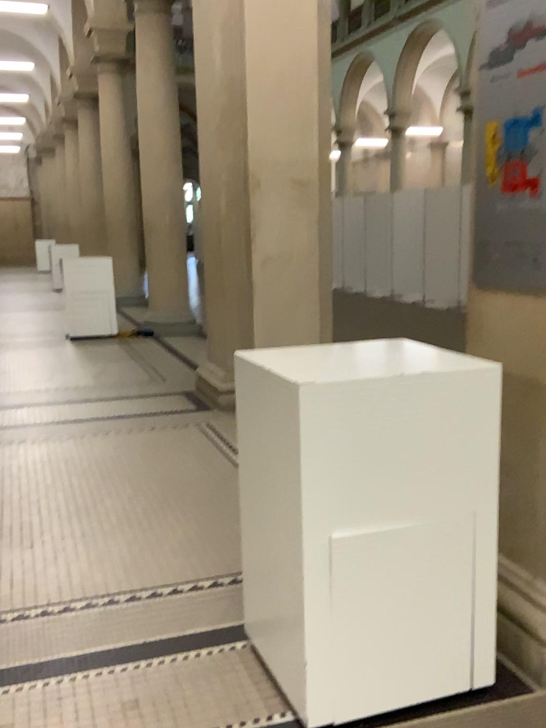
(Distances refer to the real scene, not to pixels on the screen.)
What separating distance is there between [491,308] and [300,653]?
4.13 feet

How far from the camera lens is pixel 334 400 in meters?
2.09

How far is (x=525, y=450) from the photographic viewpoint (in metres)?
2.62

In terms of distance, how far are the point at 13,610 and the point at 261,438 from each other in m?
1.34

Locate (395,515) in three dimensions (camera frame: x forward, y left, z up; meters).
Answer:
(2.20, -0.33, -0.41)

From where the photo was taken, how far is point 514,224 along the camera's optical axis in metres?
2.53

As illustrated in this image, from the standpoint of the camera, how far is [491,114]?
2577 mm

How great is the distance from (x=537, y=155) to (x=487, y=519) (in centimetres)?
107

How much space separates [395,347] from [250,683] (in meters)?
1.12

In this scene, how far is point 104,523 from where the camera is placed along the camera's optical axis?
3.86m

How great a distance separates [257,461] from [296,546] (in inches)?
11.3

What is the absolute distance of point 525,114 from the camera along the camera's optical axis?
245cm

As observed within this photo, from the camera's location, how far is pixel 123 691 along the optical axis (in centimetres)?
245

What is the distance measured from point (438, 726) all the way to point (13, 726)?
47.3 inches

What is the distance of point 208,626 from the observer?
2.85 metres

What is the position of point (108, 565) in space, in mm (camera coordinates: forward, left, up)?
(3392, 684, -839)

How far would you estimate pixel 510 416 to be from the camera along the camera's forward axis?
105 inches

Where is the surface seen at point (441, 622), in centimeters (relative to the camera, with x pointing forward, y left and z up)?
(231, -48, -74)
